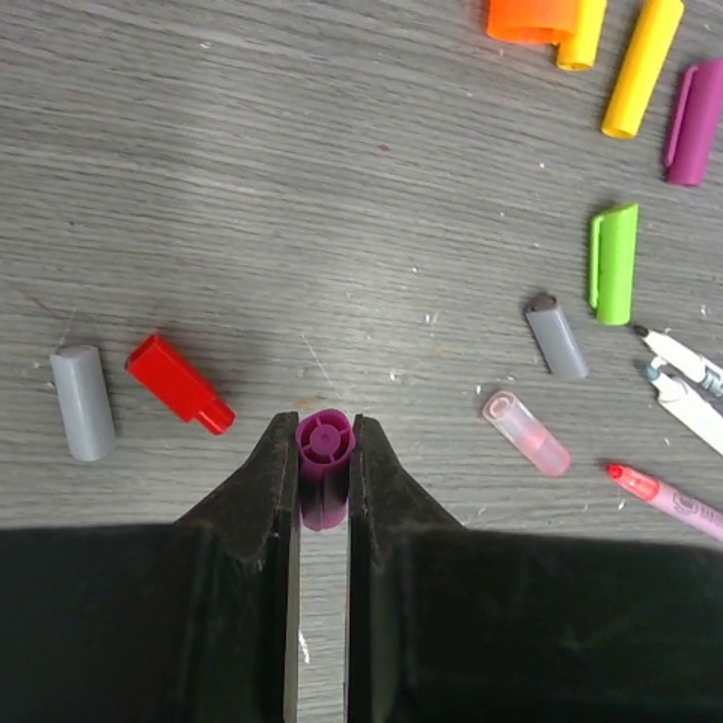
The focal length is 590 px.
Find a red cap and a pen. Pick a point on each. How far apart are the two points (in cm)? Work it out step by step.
Red cap: at (155, 365), depth ≈ 16.0 cm
Pen: at (698, 368), depth ≈ 23.1 cm
Difference in the image plane ≈ 19.2 cm
Depth difference = 23.1 − 16.0 = 7.1 cm
Distance = √(difference in the image plane² + depth difference²) = √(19.2² + 7.1²) = 20.5 cm
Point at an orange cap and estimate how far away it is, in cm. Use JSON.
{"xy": [511, 26], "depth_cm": 16.8}
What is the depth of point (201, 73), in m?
0.156
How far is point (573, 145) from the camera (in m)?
0.196
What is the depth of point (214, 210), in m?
0.166
